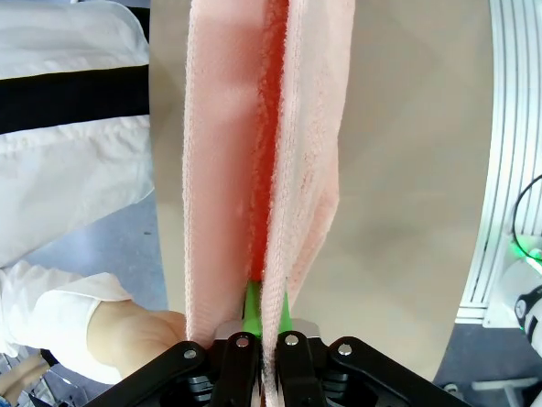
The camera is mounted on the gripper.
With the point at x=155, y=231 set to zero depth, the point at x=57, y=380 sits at 89.2 cm.
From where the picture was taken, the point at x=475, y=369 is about 153.0 cm away.
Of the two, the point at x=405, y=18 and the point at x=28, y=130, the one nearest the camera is the point at x=28, y=130.
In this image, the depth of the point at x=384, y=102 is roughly 48.0 cm.
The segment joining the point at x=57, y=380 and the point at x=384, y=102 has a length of 381.0 cm.
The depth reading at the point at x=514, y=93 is 52.6 cm.
